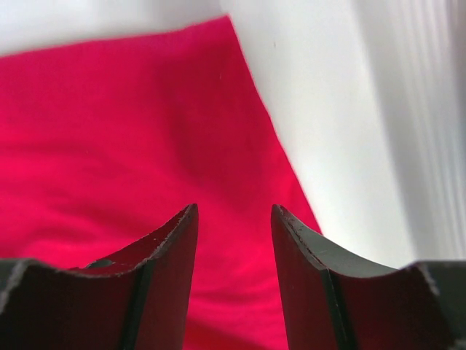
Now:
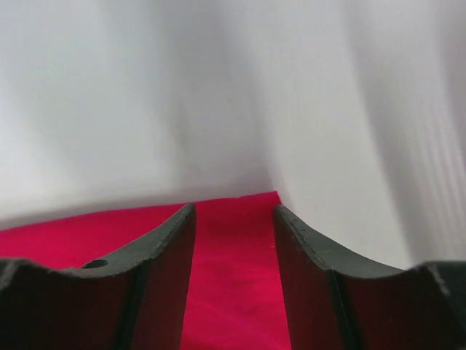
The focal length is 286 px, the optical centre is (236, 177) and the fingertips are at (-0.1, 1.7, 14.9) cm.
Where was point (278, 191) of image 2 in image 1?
[230, 15]
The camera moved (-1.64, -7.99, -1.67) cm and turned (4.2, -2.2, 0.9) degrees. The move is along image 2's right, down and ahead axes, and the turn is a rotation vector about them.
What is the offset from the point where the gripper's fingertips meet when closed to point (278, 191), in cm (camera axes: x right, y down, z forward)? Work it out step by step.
Match in image 1: (230, 15)
Lens distortion: small
Corrected for the turn = (230, 15) rotated by (-4.2, 2.2, -0.9) degrees = (239, 42)
Disparity in y = 42 - 191 = -149 px
Pixels from centre = 42 - 177 = -135 px
Depth = (focal length * move down - pixels from centre * move ahead) / disparity = (286 * (-7.99) - (-135) * (-1.67)) / (-149) = (-2285.14 - 225.45) / (-149) = -2510.59 / (-149) = 16.8 cm
Right of the camera = (x - centre x) * depth / focal length = (278 - 236) * 16.8 / 286 = 2.5 cm
Down from the camera = (y - centre y) * depth / focal length = (191 - 177) * 16.8 / 286 = 0.8 cm
From the fingertips = (right, down, depth) - fingertips = (2.5, 0.8, 16.8) - (-0.1, 1.7, 14.9) = (2.6, -0.9, 1.9) cm
Between the fingers? no
